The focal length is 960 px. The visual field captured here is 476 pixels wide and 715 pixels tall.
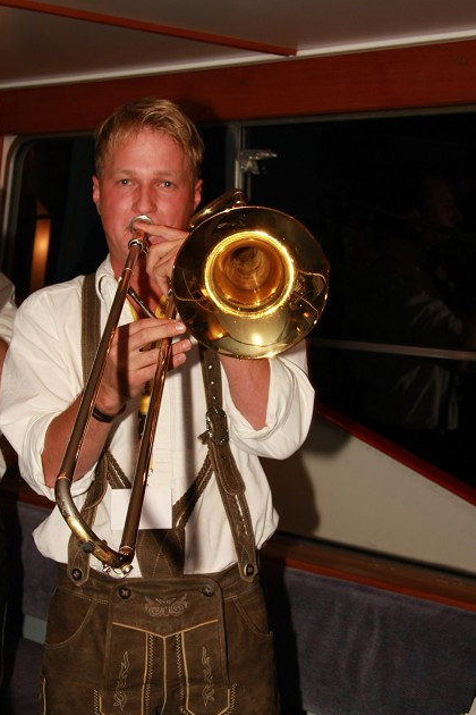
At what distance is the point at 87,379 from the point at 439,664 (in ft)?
5.62

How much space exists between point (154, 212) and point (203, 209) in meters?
0.11

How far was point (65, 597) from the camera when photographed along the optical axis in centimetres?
221

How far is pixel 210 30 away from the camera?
337 centimetres

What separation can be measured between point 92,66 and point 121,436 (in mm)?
2350

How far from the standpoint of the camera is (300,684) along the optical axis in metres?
3.49

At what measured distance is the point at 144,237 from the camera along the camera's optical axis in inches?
83.2

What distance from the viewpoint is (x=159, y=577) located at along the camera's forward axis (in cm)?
214

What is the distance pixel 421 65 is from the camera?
10.8 ft

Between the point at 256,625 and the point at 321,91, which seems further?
the point at 321,91

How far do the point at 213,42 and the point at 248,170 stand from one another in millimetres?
678

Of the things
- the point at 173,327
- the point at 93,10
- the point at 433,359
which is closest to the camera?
the point at 173,327

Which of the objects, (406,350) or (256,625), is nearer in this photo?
(256,625)

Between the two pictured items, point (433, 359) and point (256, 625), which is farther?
point (433, 359)

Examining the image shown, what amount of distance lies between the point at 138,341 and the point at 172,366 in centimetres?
12

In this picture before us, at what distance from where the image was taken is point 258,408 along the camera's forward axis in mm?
2113

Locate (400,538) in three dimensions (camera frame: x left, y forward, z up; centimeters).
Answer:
(-73, 430, -81)

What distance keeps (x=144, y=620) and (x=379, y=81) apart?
2.12m

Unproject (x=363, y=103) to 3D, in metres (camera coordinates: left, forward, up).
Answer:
(-0.44, 3.43, 0.90)

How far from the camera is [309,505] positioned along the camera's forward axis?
4.53 meters

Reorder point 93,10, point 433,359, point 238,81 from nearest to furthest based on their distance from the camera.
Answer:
point 93,10 → point 238,81 → point 433,359

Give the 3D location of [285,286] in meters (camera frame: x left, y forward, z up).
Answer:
(-0.11, 2.20, 0.16)

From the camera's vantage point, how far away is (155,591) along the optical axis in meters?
2.13
